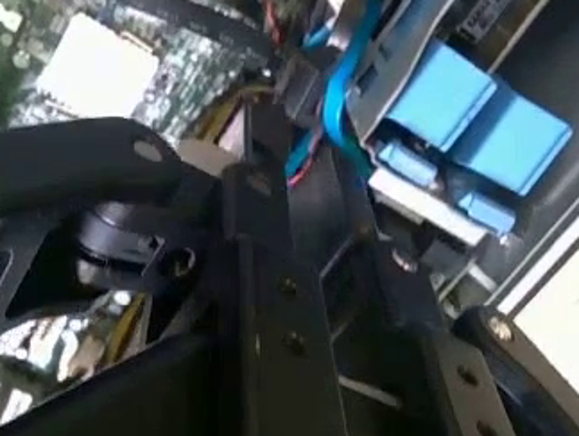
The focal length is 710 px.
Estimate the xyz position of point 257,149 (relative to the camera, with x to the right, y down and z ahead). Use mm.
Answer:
(-6, -13, 134)

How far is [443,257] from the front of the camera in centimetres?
25.6

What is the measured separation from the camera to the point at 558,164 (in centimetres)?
24.4

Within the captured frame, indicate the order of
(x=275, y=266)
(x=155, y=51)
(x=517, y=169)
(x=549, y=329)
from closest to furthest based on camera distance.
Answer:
(x=275, y=266)
(x=517, y=169)
(x=155, y=51)
(x=549, y=329)

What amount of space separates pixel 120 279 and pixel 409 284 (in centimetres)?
4.5

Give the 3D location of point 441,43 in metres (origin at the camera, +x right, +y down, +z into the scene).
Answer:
(0.044, -0.051, 0.206)

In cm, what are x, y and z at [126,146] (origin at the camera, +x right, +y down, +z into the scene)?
(-2.5, -1.1, 10.6)

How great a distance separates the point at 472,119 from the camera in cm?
21.4

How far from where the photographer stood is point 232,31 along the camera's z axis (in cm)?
16.9

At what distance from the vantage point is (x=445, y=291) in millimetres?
257

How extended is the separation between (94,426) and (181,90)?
0.287 metres

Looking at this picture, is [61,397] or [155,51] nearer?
[61,397]

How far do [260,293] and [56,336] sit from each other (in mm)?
339

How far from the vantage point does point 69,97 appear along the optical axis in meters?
0.335

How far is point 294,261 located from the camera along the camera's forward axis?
99mm

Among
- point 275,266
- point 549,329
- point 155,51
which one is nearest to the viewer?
point 275,266

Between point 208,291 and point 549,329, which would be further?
point 549,329

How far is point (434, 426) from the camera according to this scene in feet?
0.277

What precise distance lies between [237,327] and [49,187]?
3.0cm

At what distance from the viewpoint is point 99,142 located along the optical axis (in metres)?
0.103

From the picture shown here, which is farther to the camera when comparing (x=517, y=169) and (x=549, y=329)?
(x=549, y=329)

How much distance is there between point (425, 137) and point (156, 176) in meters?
0.129

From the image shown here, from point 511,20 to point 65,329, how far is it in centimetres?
29.3
